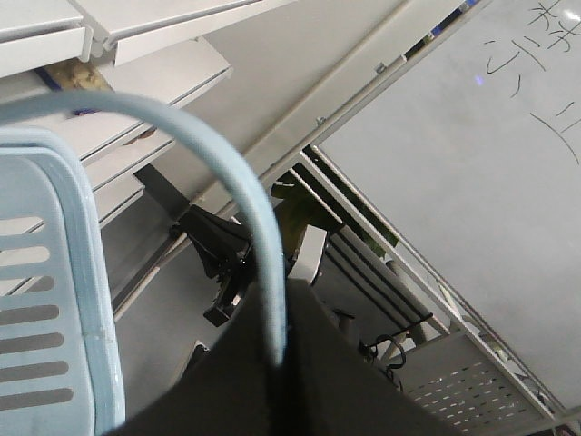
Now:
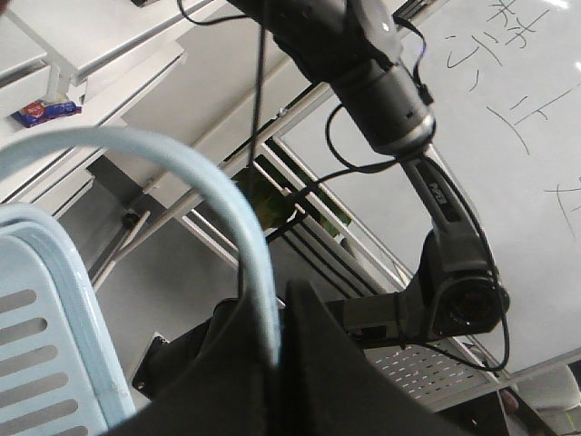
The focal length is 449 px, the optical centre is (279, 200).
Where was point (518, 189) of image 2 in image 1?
[568, 200]
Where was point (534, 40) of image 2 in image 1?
[577, 44]
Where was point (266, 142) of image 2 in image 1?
[304, 150]
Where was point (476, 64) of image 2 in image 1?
[517, 69]
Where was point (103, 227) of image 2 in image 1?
[151, 236]
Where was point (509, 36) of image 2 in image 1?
[552, 40]
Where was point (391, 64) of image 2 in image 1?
moved
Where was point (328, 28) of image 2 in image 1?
moved
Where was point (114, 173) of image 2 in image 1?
[164, 186]
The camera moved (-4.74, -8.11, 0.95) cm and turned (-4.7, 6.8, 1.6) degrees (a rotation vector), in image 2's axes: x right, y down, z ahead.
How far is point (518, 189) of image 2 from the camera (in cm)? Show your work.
Match in image 1: (568, 200)
Lens distortion: small
Corrected for the turn = (568, 200) rotated by (4.7, -6.8, -1.6) degrees = (498, 157)
Parallax in y = 157 - 189 = -32 px
Pixels from centre = 157 - 200 = -43 px
Depth = (focal length * move down - pixels from centre * move ahead) / parallax = (449 * (-8.11) - (-43) * 0.95) / (-32) = (-3641.39 - (-40.85)) / (-32) = -3600.54 / (-32) = 112.5 cm
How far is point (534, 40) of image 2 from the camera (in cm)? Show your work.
Match in image 1: (577, 44)
Lens distortion: small
Corrected for the turn = (577, 44) rotated by (4.7, -6.8, -1.6) degrees = (509, 6)
Parallax in y = 6 - 40 = -34 px
Pixels from centre = 6 - 200 = -194 px
Depth = (focal length * move down - pixels from centre * move ahead) / parallax = (449 * (-8.11) - (-194) * 0.95) / (-34) = (-3641.39 - (-184.3)) / (-34) = -3457.09 / (-34) = 101.7 cm
